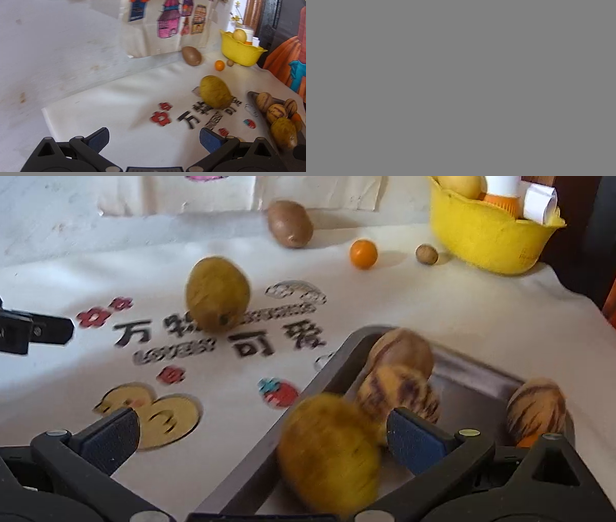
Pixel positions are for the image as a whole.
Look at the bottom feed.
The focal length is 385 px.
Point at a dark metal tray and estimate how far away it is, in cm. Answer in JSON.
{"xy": [472, 378], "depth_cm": 28.1}
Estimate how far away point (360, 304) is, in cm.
37.1
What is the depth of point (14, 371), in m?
0.260
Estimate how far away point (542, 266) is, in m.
0.472
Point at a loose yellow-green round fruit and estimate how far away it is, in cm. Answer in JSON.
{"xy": [216, 293], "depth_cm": 28.9}
